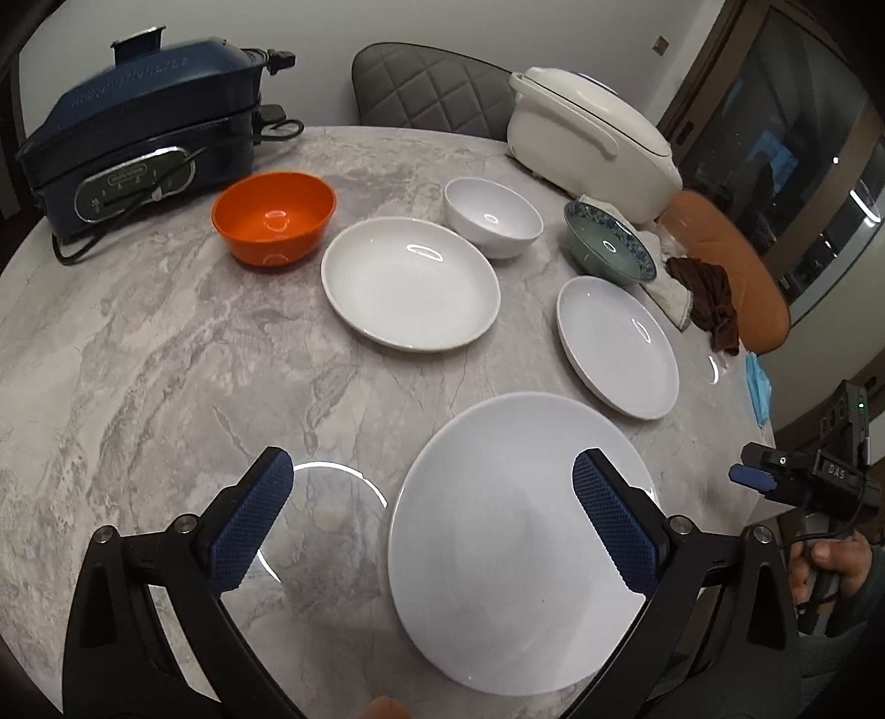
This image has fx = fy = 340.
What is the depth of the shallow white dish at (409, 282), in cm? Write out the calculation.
Real size ≈ 15.0 cm
Edges: (321, 259), (499, 310)
Size in pixels = √((499 − 321)² + (310 − 259)²) = 185 px
Depth = focal length × real size ÷ size in pixels = 340 × 15.0 ÷ 185 = 27.6 cm
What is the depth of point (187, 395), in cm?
19.6
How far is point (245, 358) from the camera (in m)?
0.225
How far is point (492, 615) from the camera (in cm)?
17.0
